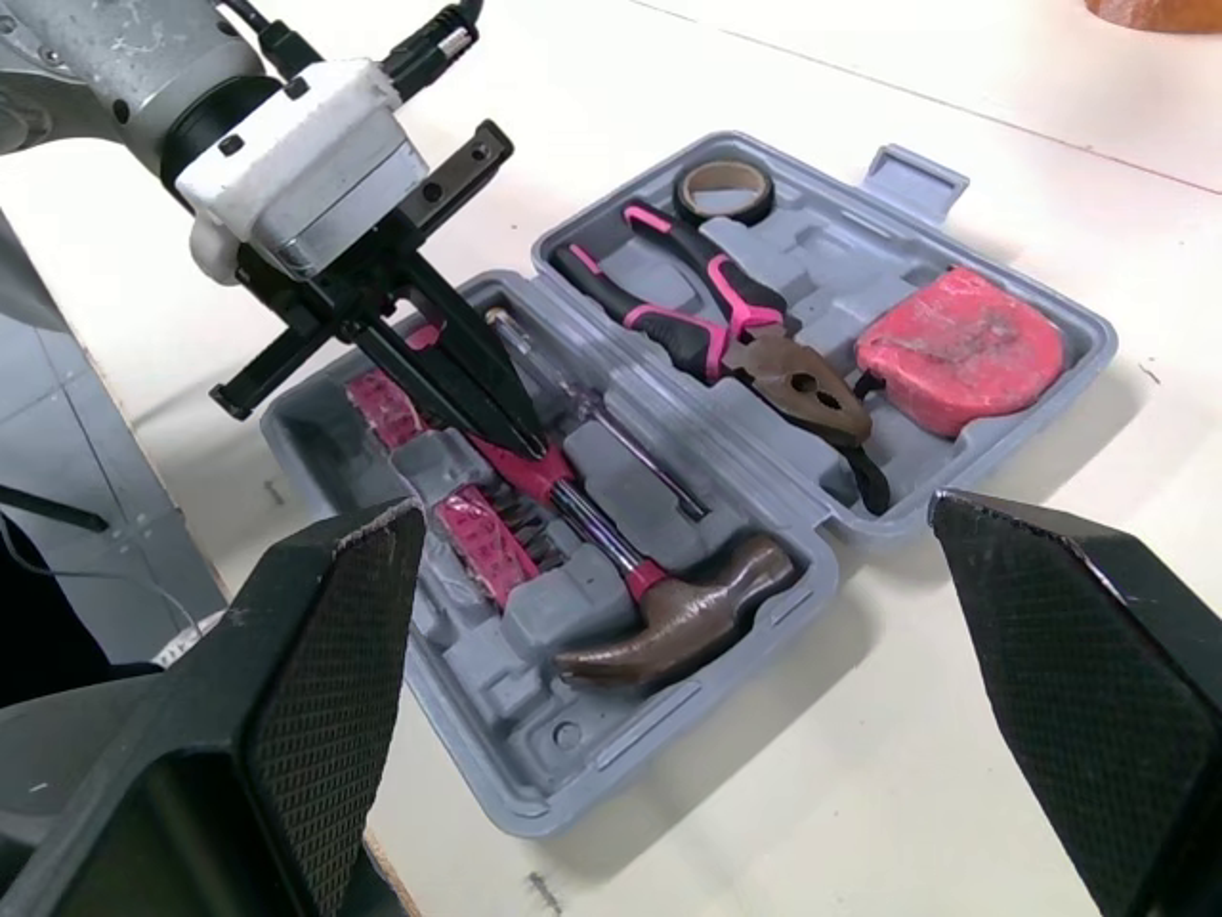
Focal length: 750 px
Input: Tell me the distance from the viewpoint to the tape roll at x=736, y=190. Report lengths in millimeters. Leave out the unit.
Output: 344
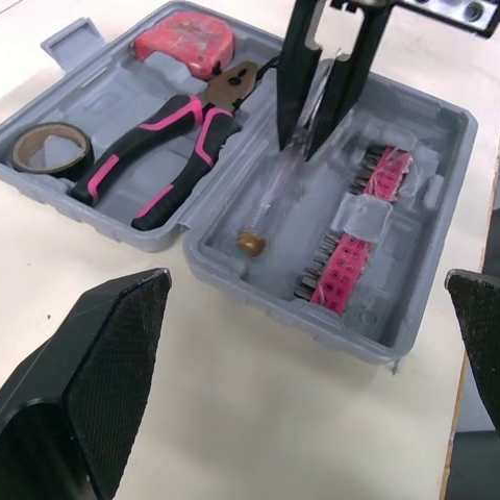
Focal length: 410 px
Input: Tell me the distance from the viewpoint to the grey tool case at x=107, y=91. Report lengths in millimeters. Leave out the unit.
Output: 268
